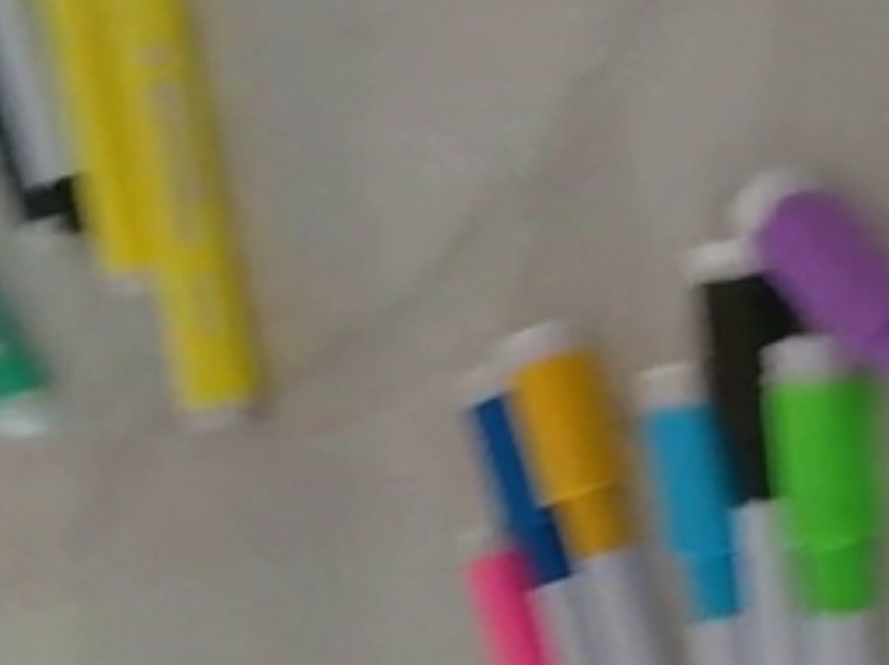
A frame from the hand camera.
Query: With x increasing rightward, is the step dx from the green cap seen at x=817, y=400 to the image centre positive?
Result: no
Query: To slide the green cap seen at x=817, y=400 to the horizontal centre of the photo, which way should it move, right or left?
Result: left
